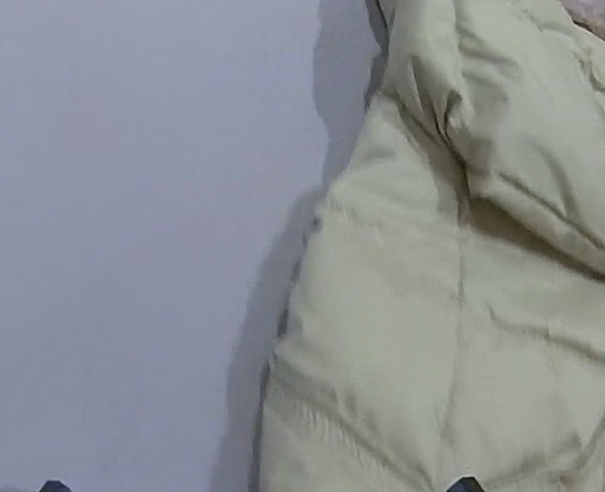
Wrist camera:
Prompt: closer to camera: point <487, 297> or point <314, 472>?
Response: point <314, 472>

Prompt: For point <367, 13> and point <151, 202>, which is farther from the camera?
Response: point <367, 13>

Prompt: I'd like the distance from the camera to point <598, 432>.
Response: around 0.162m

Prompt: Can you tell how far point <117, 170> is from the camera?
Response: around 0.162m

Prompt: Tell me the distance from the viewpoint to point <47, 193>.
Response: around 0.148m

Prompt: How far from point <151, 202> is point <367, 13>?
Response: around 0.178m

